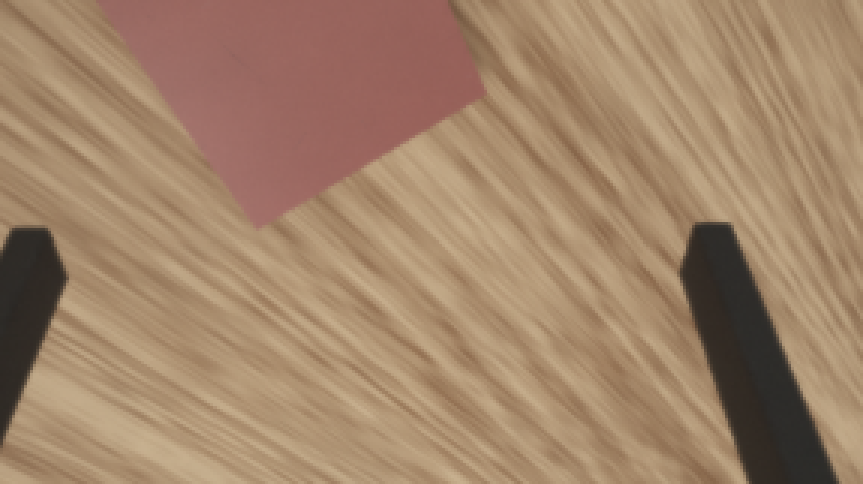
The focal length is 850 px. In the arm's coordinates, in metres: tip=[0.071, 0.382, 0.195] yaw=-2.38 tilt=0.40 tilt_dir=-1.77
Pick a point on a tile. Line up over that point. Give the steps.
Tile: at (299, 34)
Spot straight below the gripper: (242, 24)
Gap right in the image ≈ 0.013 m
Gap up in the image ≈ -0.004 m
Image right, in the arm's axes = (cos(yaw), sin(yaw)) = (cos(-2.38), sin(-2.38)) = (-0.724, -0.690)
Image up, in the arm's axes = (-sin(yaw), cos(yaw)) = (0.690, -0.724)
Move = gap right × image right + gap up × image up = 0.013 × (-0.724, -0.690) + (-0.004) × (0.690, -0.724) = (-0.012, -0.006) m
Target = tip + move = (0.071, 0.382) + (-0.012, -0.006) = (0.059, 0.376) m
Distance to move = √((-0.012)² + (-0.006)²) = 0.013 m
Lined up before the move (within 0.02 m)? 0.013 < 0.02, so yes
